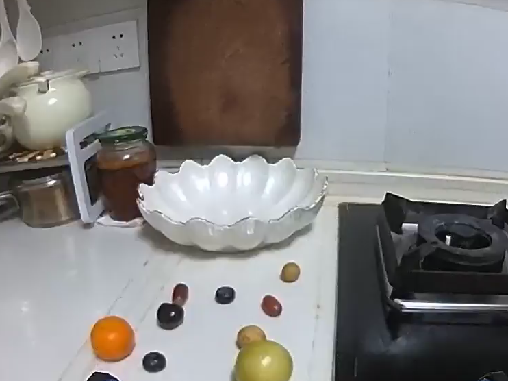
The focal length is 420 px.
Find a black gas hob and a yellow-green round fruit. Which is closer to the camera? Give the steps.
Black gas hob: pixel (400, 360), depth ≈ 37.7 cm
Yellow-green round fruit: pixel (263, 363), depth ≈ 32.9 cm
Comparison: 32.9 < 37.7
Closer to the camera: yellow-green round fruit
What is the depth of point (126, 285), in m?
0.500
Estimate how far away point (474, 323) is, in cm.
41.9
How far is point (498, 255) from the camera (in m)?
0.468
